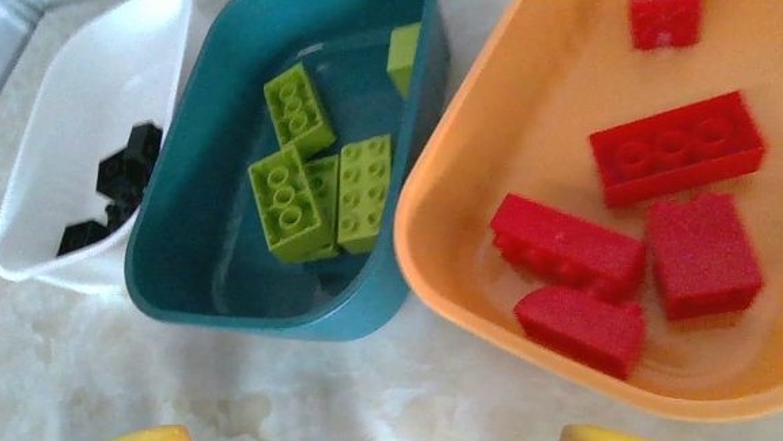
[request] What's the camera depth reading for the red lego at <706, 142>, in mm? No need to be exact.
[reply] It's roughly 229 mm from the lens.
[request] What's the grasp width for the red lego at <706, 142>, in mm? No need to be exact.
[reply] Something like 36 mm.
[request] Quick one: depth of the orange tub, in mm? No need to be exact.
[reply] The orange tub sits about 292 mm away.
